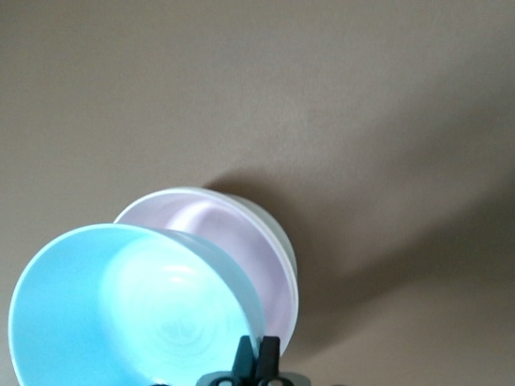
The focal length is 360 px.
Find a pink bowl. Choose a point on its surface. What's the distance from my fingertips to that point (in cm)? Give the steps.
Where the fingertips would meet: at (261, 358), depth ~ 16.4 cm
Pink bowl: at (227, 230), depth ~ 22.9 cm
Ahead = object depth - fingertip depth = 22.9 - 16.4 = 6.5 cm
Right of the fingertips ~ -2.6 cm
Down from the fingertips ~ -5.7 cm
Distance = sqrt(ahead**2 + right**2 + down**2) = sqrt(6.5**2 + (-2.6)**2 + (-5.7)**2) = 9.0 cm
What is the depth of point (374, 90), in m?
0.20
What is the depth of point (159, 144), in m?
0.24
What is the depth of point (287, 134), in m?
0.22
